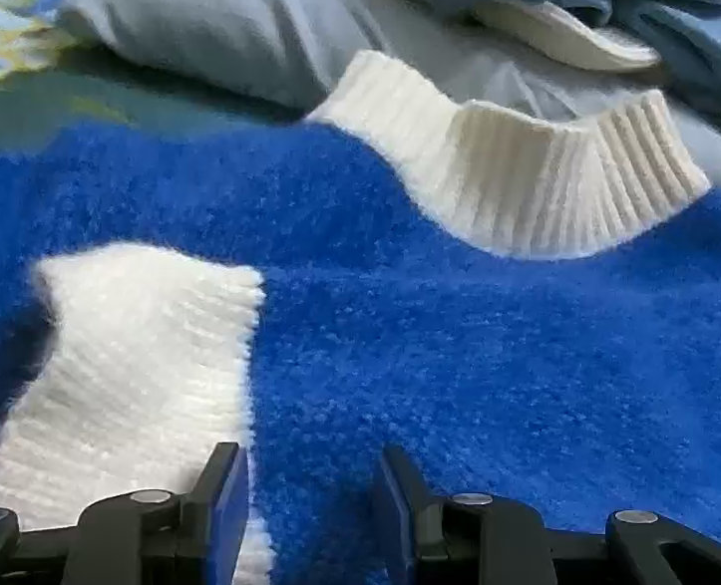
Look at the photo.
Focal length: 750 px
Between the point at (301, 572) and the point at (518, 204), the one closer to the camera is the point at (301, 572).
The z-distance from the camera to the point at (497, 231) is 11.6 in.
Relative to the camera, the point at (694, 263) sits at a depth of 12.7 in.
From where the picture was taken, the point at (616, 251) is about 12.4 in away.
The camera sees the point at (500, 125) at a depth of 11.2 in.
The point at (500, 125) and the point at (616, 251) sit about 3.2 in from each other.
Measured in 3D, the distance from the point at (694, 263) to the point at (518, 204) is 3.9 in.
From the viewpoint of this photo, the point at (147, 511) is 3.8 in away.
